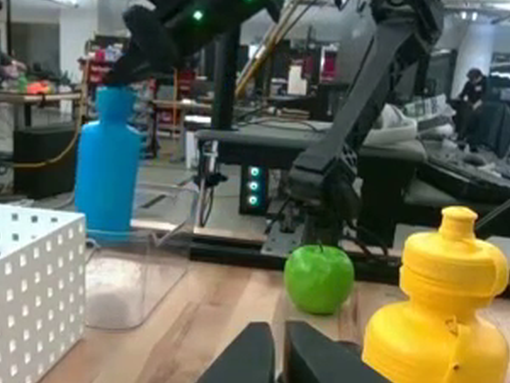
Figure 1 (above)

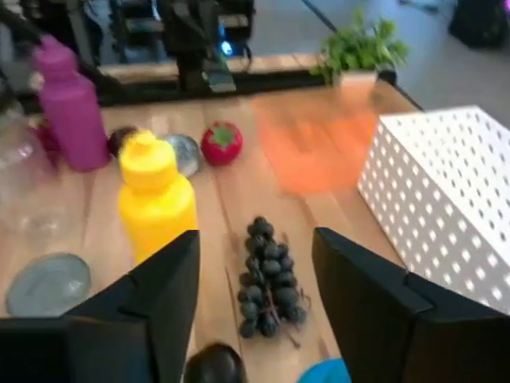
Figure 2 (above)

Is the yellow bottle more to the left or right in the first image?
Right.
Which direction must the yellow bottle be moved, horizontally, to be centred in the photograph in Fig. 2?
Right.
